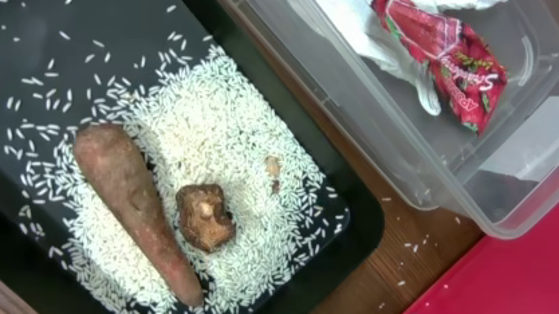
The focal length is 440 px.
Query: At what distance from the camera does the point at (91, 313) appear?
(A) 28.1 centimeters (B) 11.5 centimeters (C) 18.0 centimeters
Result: (A)
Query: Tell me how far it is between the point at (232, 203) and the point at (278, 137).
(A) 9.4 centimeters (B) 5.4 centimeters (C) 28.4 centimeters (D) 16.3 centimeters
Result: (B)
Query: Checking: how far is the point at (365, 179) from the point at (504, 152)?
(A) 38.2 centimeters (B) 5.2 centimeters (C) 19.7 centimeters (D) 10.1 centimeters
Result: (D)
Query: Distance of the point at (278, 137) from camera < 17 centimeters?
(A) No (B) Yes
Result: (A)
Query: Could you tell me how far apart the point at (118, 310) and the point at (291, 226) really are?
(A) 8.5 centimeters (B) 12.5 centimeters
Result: (B)
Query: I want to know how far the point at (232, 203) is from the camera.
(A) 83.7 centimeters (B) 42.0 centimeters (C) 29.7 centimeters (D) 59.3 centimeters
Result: (C)
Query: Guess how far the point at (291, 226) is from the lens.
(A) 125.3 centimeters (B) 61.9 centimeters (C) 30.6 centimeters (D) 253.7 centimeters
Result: (C)
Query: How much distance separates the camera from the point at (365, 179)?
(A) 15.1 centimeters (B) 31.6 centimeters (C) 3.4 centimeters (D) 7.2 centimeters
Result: (B)
